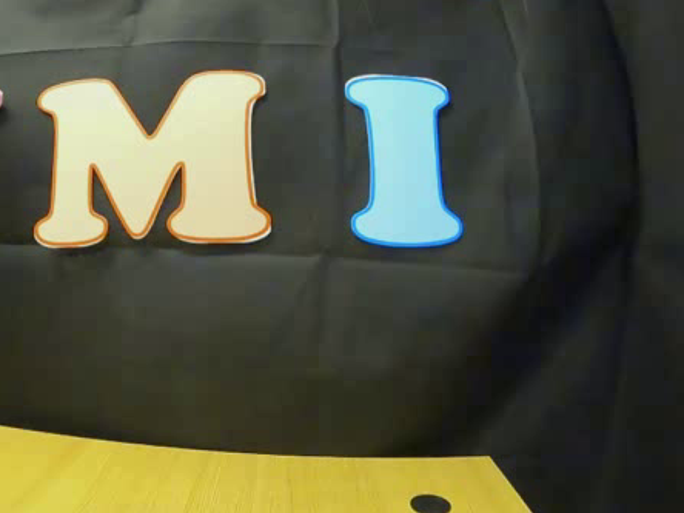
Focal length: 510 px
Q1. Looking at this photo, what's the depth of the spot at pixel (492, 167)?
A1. Roughly 73.1 centimetres

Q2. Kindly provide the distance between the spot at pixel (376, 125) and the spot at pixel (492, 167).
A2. Roughly 17.9 centimetres

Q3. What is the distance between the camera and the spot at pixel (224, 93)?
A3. Roughly 69.6 centimetres

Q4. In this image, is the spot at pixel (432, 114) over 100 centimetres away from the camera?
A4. No

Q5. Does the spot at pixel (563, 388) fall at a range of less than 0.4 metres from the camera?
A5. No

